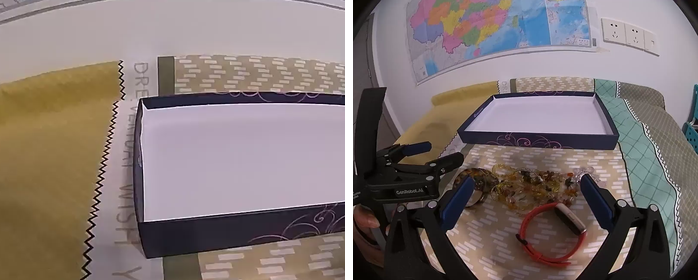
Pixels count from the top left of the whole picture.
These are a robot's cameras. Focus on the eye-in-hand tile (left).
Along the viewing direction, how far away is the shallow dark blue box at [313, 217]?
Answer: 18 centimetres
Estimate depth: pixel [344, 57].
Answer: 43 centimetres
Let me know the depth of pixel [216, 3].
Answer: 39 centimetres
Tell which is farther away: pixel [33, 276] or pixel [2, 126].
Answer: pixel [2, 126]
